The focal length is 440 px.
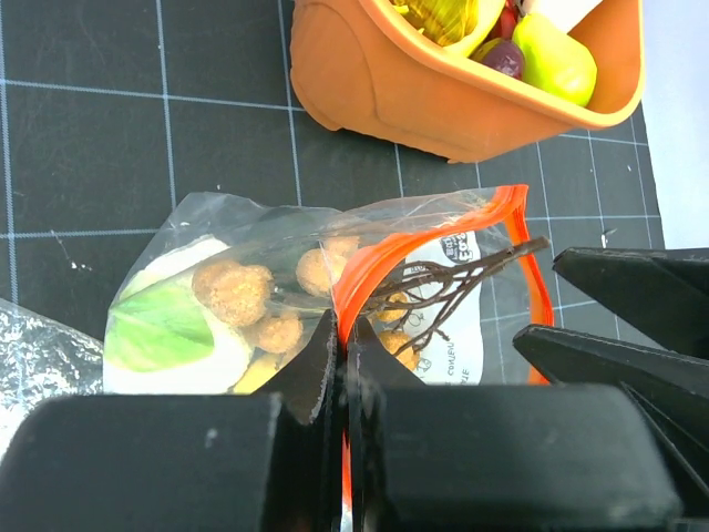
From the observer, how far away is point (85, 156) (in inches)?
12.31

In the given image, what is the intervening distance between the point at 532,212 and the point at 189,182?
0.382m

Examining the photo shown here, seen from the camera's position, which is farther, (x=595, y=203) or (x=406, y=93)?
(x=595, y=203)

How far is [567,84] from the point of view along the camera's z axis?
34.9 cm

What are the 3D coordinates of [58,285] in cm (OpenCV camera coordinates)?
(-20.5, 1.2, 29.7)

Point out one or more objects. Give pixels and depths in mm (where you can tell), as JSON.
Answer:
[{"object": "cauliflower", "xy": [165, 321]}, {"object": "orange basket", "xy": [388, 79], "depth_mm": 293}, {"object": "zipper", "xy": [451, 229]}]

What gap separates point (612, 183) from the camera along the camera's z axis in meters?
0.593

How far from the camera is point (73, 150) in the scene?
310 mm

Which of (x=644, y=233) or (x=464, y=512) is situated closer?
(x=464, y=512)

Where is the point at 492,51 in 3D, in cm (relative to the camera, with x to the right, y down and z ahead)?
(10.6, -16.8, 33.4)

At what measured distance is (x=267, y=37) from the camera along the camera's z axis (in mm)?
387

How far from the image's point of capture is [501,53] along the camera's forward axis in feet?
1.090

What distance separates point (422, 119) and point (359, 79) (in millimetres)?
62

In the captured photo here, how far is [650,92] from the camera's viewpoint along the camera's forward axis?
0.669m

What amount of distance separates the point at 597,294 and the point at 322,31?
246mm

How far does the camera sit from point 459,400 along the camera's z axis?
34mm

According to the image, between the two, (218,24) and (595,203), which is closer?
(218,24)
